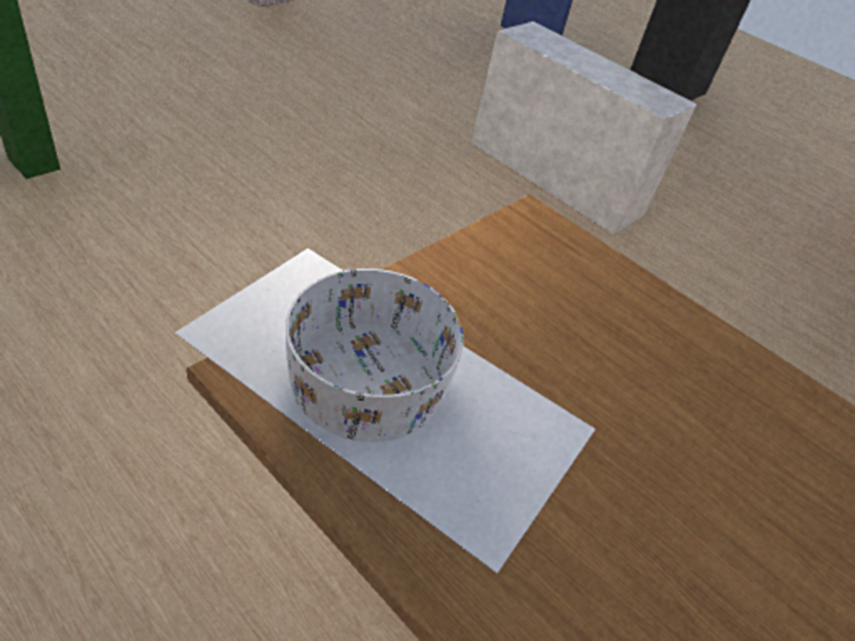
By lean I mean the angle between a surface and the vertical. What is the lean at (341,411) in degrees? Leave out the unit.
3

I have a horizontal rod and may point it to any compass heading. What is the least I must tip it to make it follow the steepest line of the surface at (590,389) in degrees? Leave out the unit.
0

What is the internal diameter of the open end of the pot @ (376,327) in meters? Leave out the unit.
0.215

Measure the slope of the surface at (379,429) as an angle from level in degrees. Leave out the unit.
84

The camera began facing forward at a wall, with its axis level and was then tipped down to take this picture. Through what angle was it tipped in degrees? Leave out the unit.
44

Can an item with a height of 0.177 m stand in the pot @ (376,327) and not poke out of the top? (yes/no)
No

